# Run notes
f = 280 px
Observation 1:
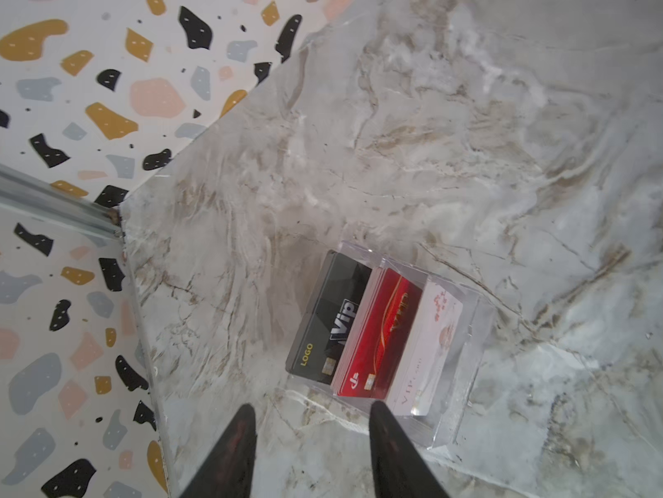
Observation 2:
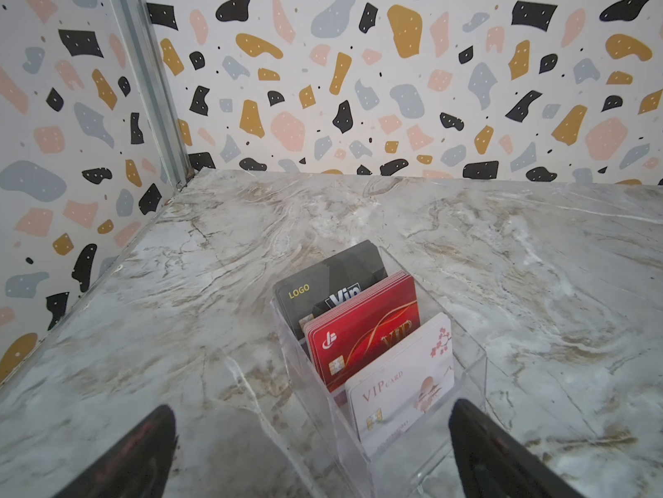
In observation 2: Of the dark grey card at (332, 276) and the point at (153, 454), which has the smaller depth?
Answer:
point at (153, 454)
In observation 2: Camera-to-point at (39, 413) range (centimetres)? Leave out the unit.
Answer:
17.5
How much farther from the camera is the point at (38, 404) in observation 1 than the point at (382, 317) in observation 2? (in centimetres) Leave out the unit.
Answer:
6.7
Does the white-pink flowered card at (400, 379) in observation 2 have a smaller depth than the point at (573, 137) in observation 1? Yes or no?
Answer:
yes
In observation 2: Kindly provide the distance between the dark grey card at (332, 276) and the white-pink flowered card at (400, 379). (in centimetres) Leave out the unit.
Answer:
7.4
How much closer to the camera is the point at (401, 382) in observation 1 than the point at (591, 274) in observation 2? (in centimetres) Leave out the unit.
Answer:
13.5
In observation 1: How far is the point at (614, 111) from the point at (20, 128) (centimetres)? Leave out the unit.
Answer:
57.4
